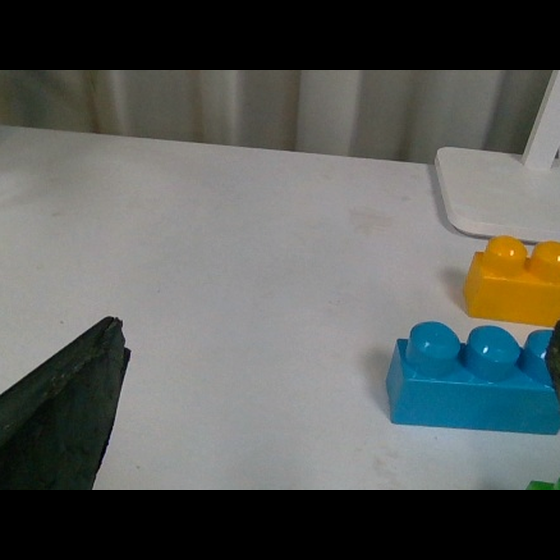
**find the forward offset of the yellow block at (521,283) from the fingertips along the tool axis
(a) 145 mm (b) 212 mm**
b

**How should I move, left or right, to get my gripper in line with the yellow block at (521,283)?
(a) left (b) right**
b

